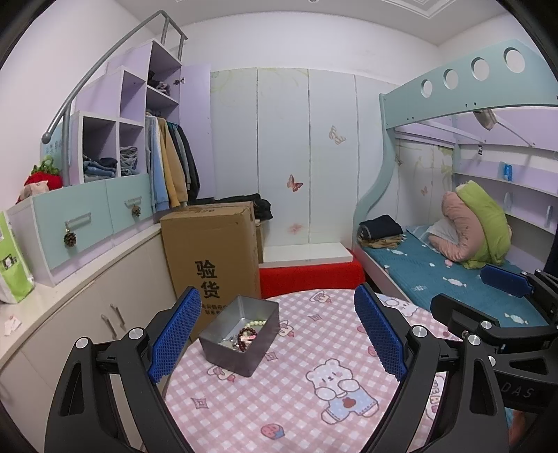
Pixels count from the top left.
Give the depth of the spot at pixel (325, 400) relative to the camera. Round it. 0.24 m.
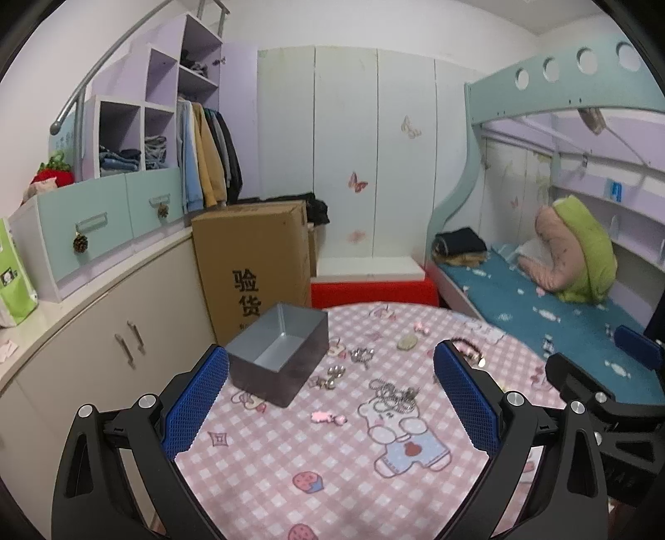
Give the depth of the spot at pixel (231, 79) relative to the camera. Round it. 1.17 m.
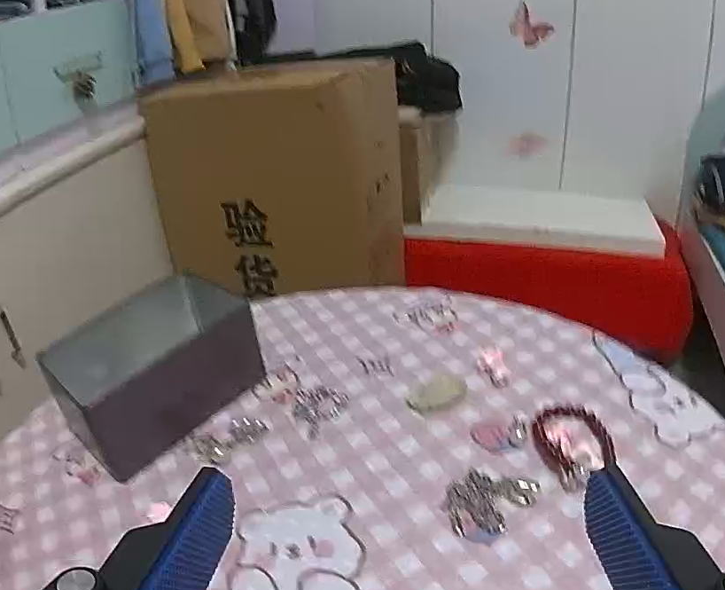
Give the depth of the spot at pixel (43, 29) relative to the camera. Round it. 0.84 m.
